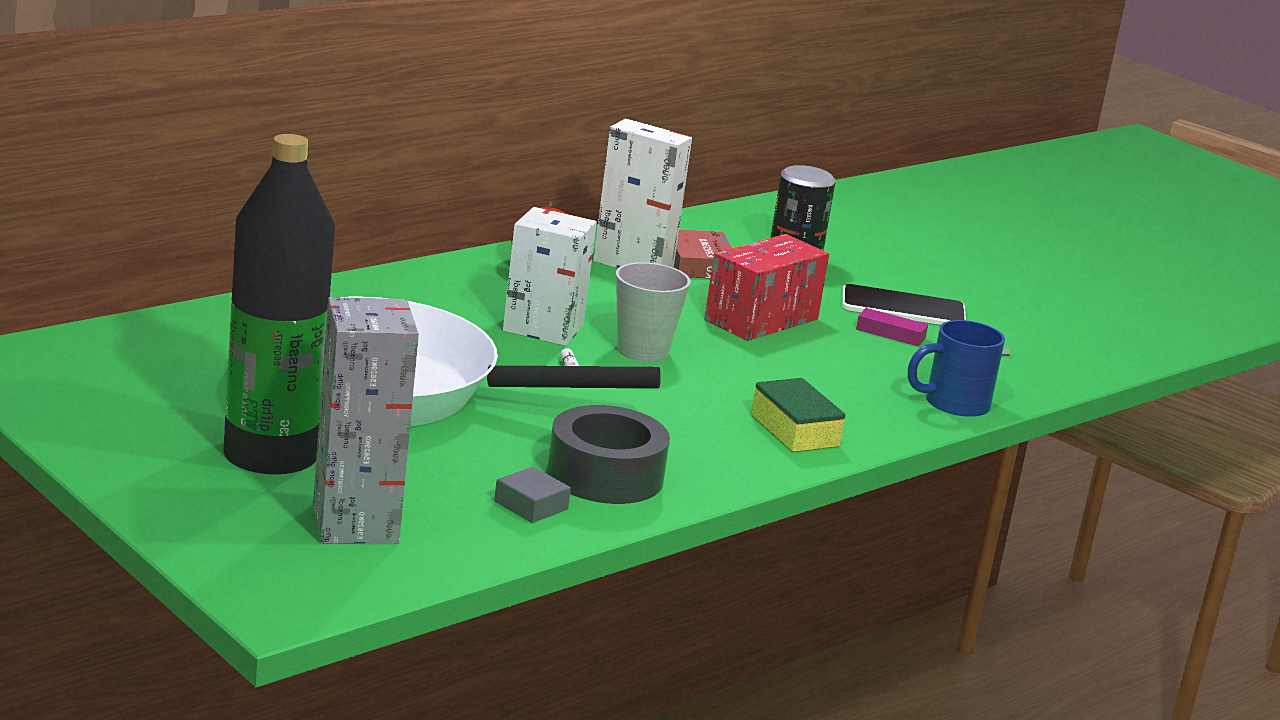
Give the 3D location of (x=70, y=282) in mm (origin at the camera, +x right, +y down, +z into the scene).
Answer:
(-609, -83, 2350)

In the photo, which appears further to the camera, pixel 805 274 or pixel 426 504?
pixel 805 274

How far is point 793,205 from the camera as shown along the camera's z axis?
260.9 centimetres

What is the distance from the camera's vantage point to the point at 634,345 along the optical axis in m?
2.356

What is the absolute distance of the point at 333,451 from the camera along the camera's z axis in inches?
74.28

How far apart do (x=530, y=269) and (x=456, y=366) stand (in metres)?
0.148

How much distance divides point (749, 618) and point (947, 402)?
3.707 feet

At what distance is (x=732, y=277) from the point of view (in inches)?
96.25

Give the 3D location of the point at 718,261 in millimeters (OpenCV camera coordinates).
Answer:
(88, -110, 2455)

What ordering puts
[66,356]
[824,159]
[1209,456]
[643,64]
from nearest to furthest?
[66,356] < [643,64] < [824,159] < [1209,456]

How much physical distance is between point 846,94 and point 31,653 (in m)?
1.331

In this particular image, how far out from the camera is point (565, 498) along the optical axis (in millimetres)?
2028

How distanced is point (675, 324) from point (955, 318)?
0.391 meters

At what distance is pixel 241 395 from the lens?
2.003 meters

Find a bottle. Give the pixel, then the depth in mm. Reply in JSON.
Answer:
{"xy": [278, 317], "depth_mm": 1963}

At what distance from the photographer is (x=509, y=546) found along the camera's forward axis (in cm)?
196.1

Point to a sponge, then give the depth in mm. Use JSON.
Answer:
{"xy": [798, 414], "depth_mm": 2202}

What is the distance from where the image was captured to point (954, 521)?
367.6 centimetres

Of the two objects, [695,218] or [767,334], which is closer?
[767,334]
